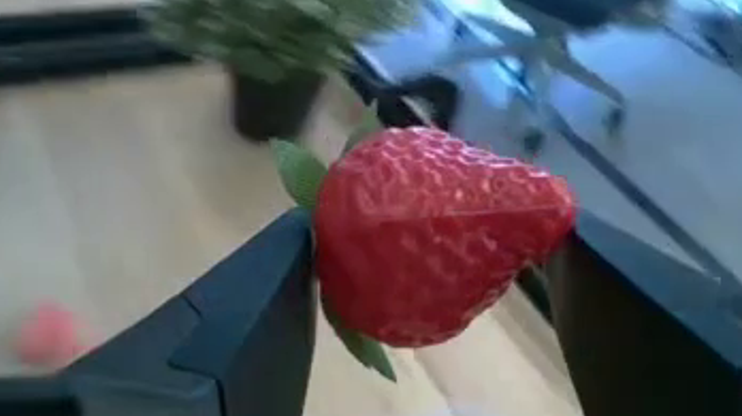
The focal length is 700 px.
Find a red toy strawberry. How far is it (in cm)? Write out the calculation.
Pixel: (438, 233)
Opposite edges: (410, 128), (470, 321)
Apparent span = √((470 - 410)² + (321 - 128)²) = 202 px
Real span ≈ 2.9 cm
Depth = focal length · real span / apparent span = 700 · 2.9 / 202 = 10.0 cm
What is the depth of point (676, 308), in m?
0.072
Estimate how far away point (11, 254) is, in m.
0.403
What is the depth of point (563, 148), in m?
2.247
